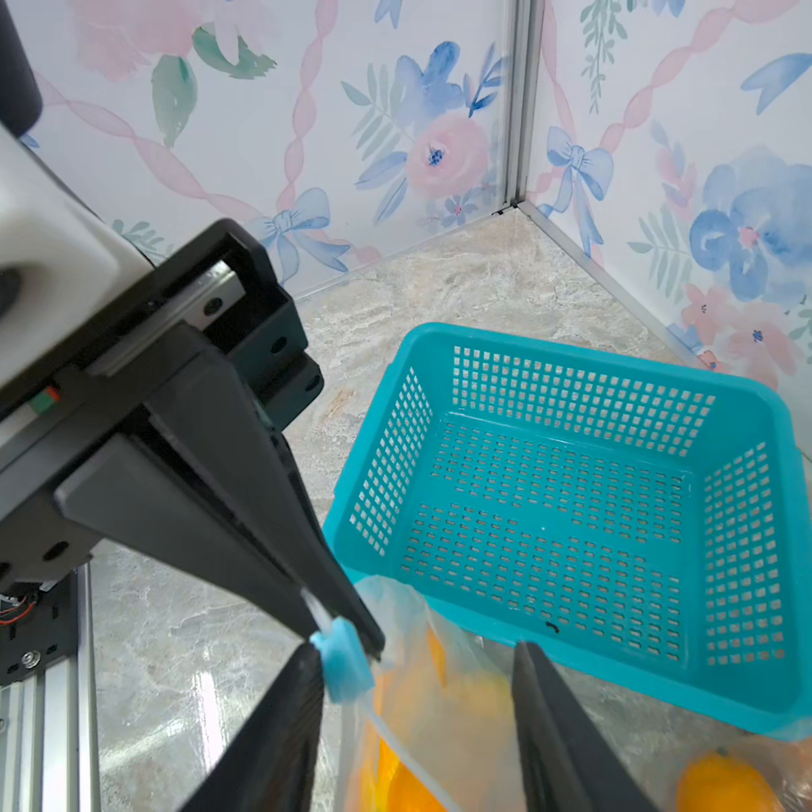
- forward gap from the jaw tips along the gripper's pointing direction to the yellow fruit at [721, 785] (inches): 4
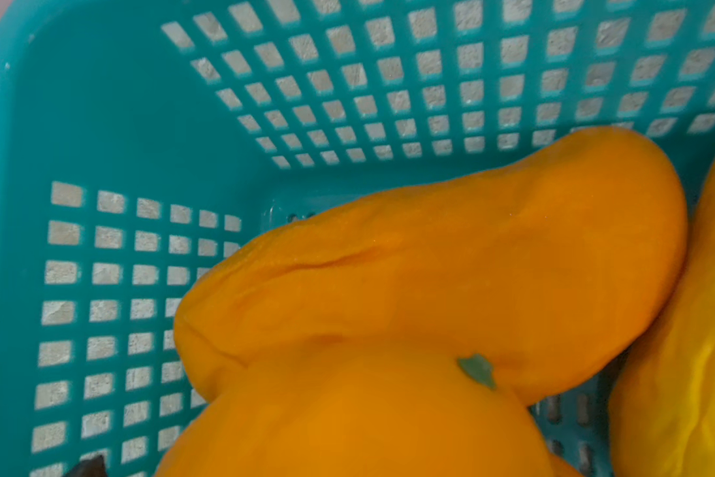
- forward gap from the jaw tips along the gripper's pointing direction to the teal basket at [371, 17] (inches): 2
